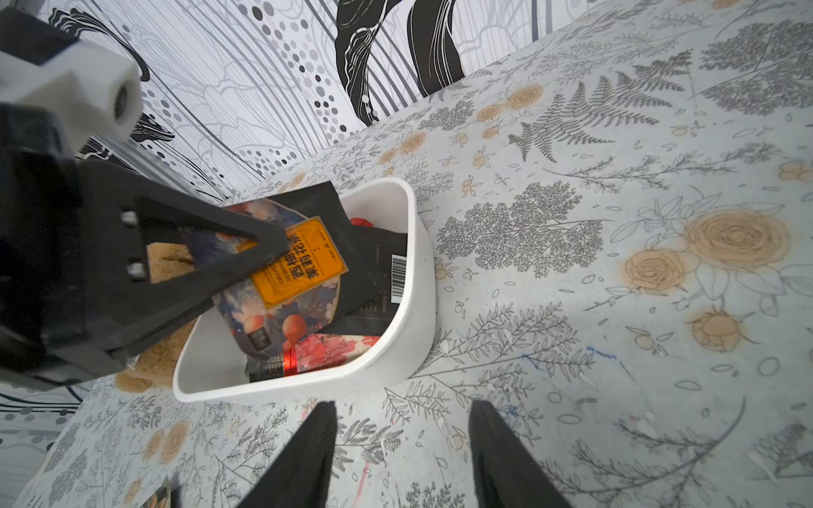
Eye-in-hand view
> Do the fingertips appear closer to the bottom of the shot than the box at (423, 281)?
yes
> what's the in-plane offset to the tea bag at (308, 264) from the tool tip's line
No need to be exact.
58 millimetres left, 7 millimetres up
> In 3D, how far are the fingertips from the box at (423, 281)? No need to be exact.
approx. 103 millimetres
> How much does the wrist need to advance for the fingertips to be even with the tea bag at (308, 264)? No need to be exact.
approx. 86 millimetres
